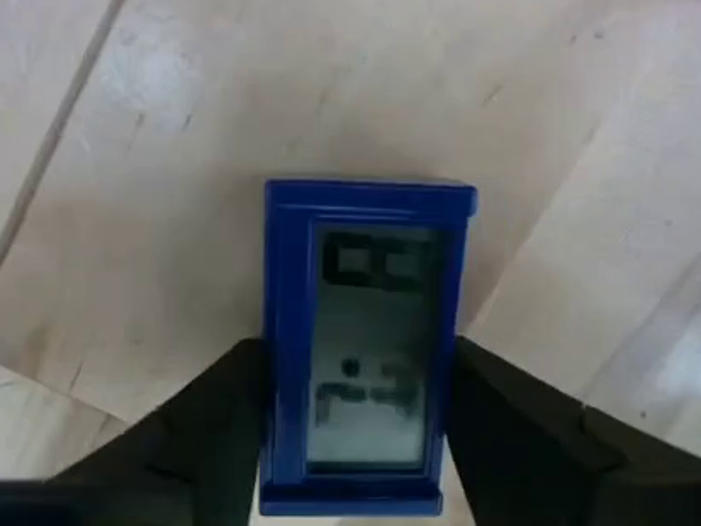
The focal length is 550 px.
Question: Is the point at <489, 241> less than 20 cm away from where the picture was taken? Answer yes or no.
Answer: yes

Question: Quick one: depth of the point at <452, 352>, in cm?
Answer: 9.9 cm

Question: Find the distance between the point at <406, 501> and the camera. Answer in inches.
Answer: 4.1 in

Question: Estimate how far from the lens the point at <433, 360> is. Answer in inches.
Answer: 4.1 in

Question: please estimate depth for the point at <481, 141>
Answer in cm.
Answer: 10.7 cm

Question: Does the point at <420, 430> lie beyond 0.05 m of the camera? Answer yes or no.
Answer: yes

